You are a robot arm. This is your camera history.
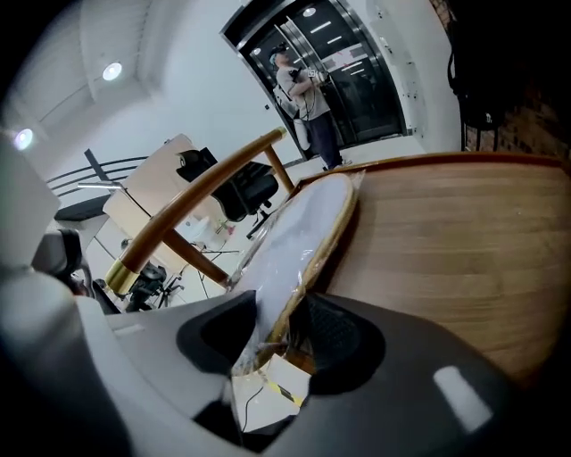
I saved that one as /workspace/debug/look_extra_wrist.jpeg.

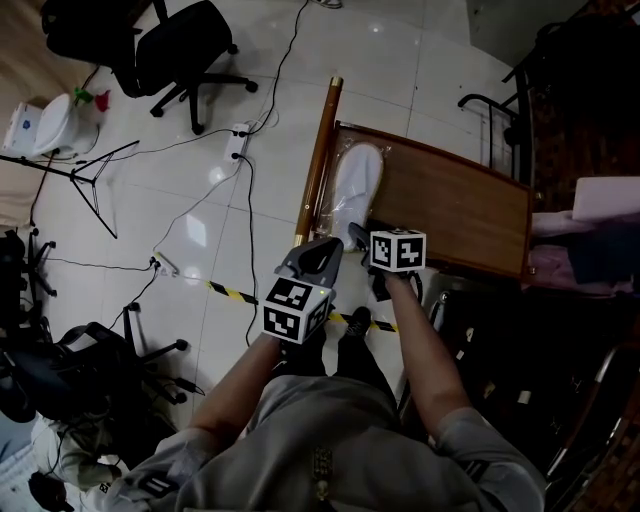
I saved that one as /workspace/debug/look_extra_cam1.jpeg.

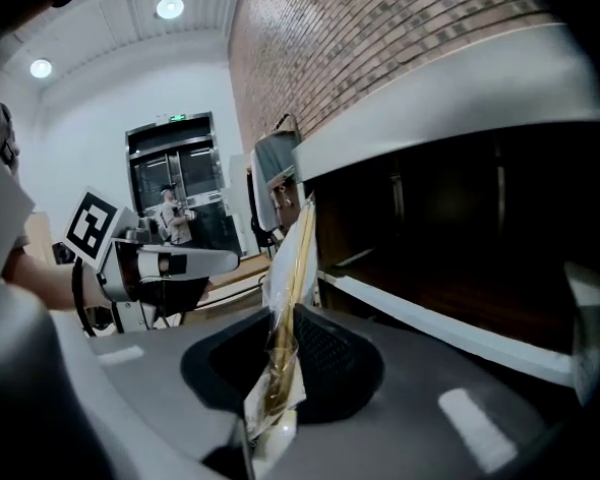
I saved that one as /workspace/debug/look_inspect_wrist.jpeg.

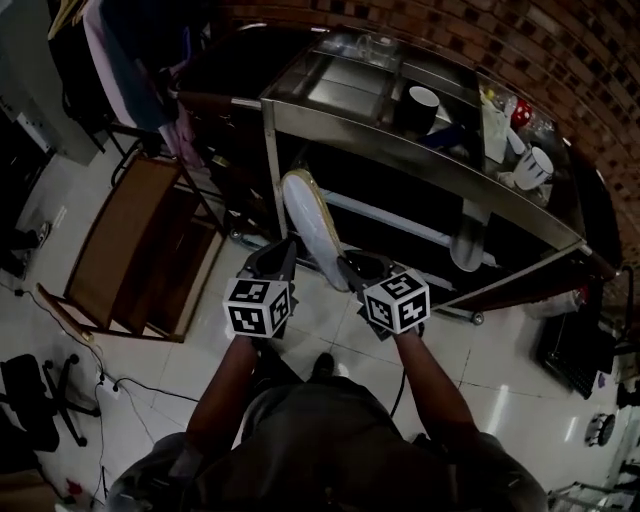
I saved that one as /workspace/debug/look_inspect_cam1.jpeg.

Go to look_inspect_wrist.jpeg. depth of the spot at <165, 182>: 236 cm
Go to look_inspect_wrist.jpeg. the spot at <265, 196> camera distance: 78 cm
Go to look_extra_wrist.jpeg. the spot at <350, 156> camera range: 185 cm
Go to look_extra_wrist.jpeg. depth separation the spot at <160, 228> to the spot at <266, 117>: 212 cm
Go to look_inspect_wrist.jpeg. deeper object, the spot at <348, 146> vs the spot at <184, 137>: the spot at <184, 137>
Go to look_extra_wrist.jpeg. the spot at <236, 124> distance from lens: 257 cm
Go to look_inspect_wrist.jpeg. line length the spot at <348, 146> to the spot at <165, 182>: 370 cm
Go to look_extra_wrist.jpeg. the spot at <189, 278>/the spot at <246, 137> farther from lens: the spot at <246, 137>
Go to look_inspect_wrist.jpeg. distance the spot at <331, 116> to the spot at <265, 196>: 64 cm
